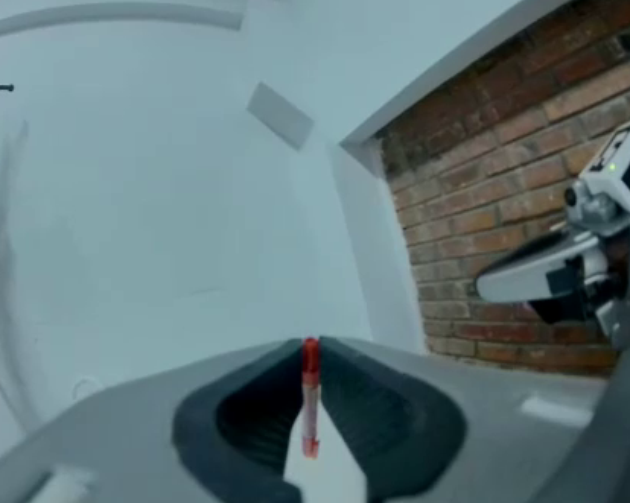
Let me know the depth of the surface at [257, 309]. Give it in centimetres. 60.1 centimetres.
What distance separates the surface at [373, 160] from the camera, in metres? 0.688 metres.
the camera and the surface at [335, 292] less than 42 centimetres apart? No.
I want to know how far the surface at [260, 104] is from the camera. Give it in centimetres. 61.0 centimetres.
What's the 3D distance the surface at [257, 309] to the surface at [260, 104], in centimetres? 61.3 centimetres.
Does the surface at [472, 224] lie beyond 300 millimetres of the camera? Yes.
